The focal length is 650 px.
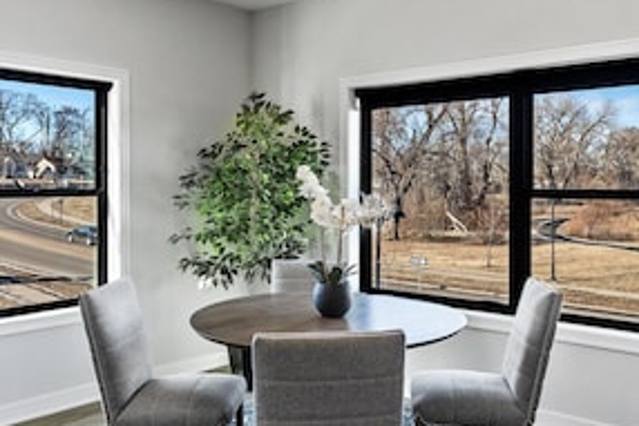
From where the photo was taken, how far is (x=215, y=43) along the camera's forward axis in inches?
187

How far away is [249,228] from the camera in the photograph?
434 centimetres

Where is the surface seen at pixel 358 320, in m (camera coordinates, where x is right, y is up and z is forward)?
(0.18, -0.48, 2.93)

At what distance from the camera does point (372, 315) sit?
302 centimetres

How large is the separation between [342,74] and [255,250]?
1343mm

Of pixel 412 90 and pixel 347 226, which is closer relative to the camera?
pixel 347 226

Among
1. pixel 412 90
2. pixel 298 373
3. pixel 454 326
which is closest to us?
pixel 298 373

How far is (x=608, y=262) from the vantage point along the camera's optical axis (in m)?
3.49

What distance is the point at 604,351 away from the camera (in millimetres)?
3376

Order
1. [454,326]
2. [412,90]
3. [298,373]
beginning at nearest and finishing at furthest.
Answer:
1. [298,373]
2. [454,326]
3. [412,90]

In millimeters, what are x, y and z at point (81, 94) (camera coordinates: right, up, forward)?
(-1504, 755, 4167)

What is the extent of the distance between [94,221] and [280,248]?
3.99 ft

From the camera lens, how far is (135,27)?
4.28 meters

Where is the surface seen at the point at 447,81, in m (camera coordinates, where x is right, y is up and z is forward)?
(0.81, 0.83, 4.06)

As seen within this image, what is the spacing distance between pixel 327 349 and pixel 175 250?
2.86m

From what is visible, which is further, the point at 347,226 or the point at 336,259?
the point at 336,259

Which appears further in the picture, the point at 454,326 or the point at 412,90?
the point at 412,90

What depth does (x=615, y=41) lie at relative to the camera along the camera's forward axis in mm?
3256

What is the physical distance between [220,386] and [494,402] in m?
1.15

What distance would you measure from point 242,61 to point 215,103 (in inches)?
17.4

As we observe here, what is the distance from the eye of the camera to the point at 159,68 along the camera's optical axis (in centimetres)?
441

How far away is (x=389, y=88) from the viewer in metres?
4.35

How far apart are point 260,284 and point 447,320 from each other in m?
2.18
